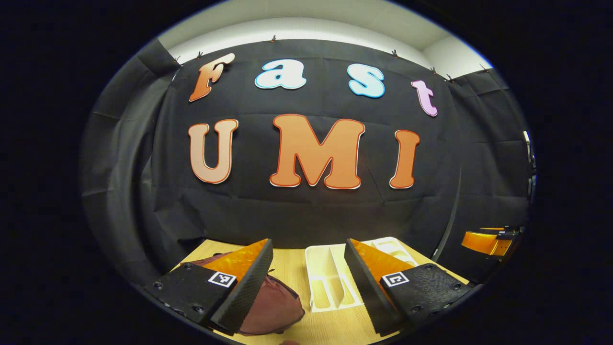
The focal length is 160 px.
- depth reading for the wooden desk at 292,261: 24.7 inches
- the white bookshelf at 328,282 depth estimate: 18.5 inches
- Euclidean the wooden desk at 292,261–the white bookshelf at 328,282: 8.7 inches
